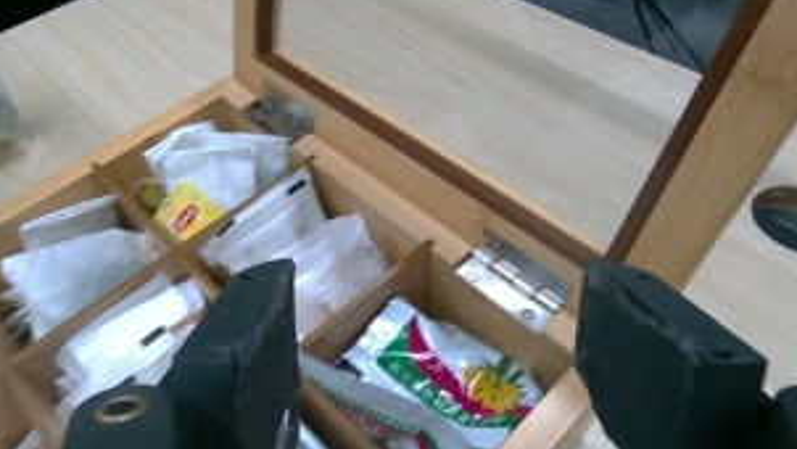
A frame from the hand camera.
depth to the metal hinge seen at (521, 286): 20.4 centimeters.
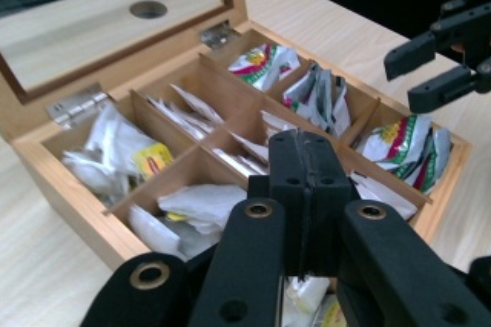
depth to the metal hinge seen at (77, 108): 22.4 centimeters.
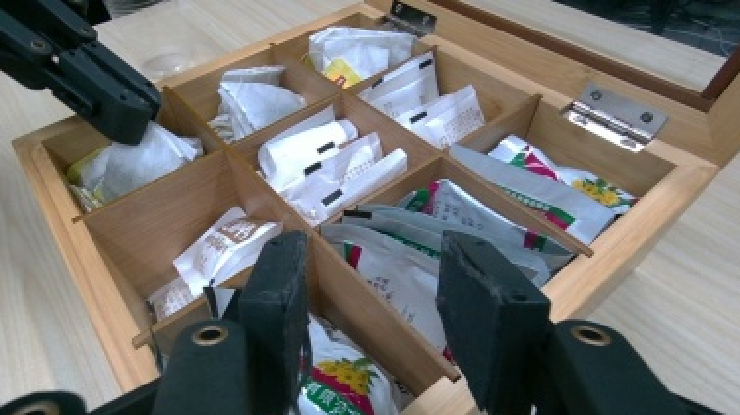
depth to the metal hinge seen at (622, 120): 19.7 centimeters.
